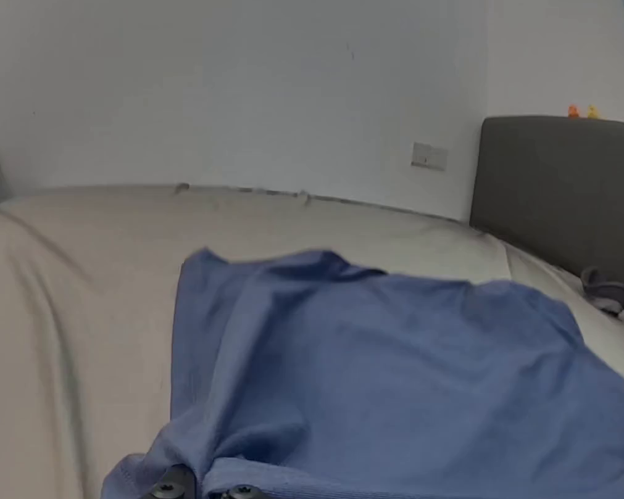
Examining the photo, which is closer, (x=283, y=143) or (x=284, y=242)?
(x=284, y=242)

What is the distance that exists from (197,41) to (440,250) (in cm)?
118.3

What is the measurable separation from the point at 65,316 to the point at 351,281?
14.98 inches

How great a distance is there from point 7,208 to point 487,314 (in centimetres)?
129.6

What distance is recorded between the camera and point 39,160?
1.231m

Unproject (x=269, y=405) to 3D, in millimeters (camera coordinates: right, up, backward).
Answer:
(-27, -112, -236)

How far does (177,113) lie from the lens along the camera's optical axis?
4.312ft

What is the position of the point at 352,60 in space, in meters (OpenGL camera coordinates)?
(0.212, 0.789, -1.376)

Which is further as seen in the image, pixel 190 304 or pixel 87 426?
pixel 190 304

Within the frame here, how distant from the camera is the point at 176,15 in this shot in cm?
120.0

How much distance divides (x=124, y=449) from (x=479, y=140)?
176.4cm

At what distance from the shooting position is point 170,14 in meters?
1.194

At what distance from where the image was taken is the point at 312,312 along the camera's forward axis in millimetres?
390

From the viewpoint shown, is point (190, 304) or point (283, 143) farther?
point (283, 143)

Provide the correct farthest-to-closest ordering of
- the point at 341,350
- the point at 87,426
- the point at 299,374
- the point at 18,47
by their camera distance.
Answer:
the point at 18,47
the point at 341,350
the point at 299,374
the point at 87,426

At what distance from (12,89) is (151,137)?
75.4cm

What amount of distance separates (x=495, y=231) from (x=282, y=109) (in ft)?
3.260

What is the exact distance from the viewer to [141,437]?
18.8 centimetres

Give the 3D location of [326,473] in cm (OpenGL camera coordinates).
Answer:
(1.7, -13.6, -19.1)

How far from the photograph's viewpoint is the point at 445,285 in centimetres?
52.5

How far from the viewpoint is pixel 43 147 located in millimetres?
1219

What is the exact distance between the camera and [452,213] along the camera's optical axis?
5.330 feet

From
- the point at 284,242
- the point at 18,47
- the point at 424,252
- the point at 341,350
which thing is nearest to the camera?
the point at 341,350
